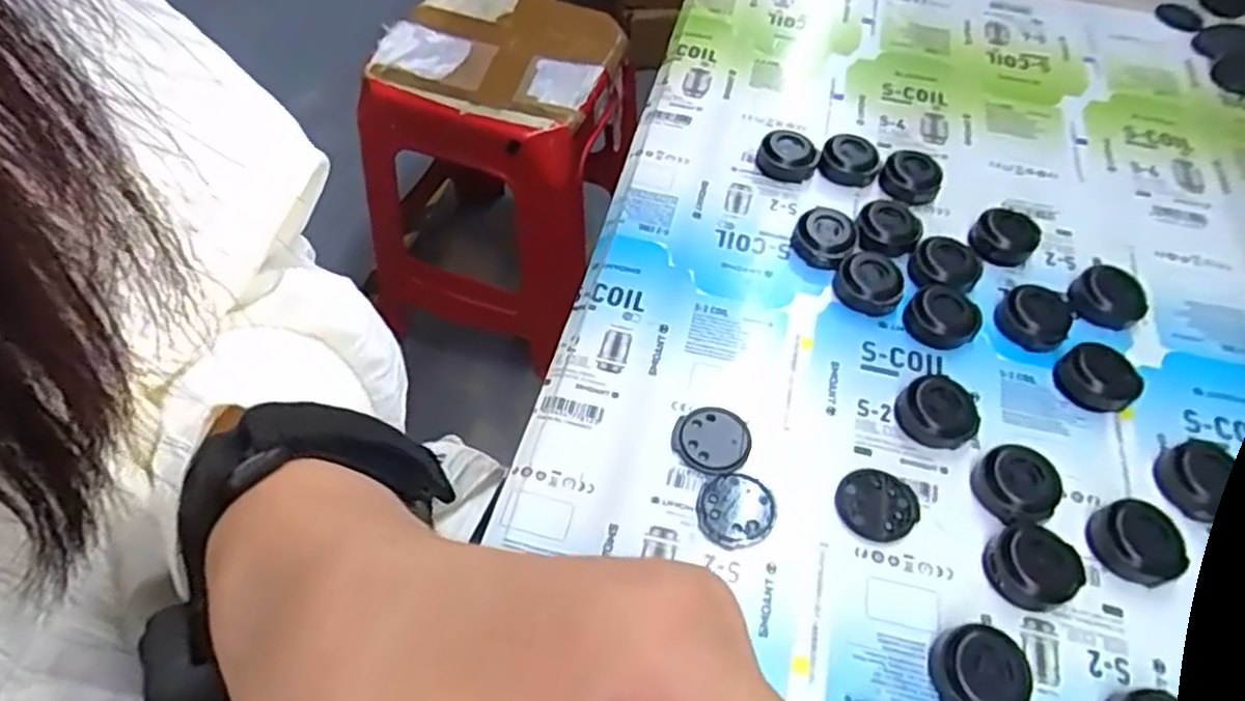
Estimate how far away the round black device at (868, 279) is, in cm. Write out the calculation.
Edges: (832, 284), (904, 284)
True span ≈ 3.3 cm
Span in the image = 904 - 832 = 72 px
Focal length ≈ 740 px
Distance = focal length × true span / span in the image = 740 × 3.3 / 72 = 33.9 cm
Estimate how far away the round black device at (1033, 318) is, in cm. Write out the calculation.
Edges: (993, 318), (1073, 318)
True span ≈ 3.6 cm
Span in the image = 1073 - 993 = 80 px
Distance = focal length × true span / span in the image = 740 × 3.6 / 80 = 33.3 cm
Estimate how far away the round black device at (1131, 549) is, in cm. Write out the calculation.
Edges: (1086, 543), (1184, 543)
True span ≈ 3.6 cm
Span in the image = 1184 - 1086 = 98 px
Distance = focal length × true span / span in the image = 740 × 3.6 / 98 = 27.2 cm
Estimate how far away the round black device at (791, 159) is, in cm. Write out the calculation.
Edges: (755, 156), (819, 156)
True span ≈ 3.3 cm
Span in the image = 819 - 755 = 64 px
Distance = focal length × true span / span in the image = 740 × 3.3 / 64 = 38.2 cm
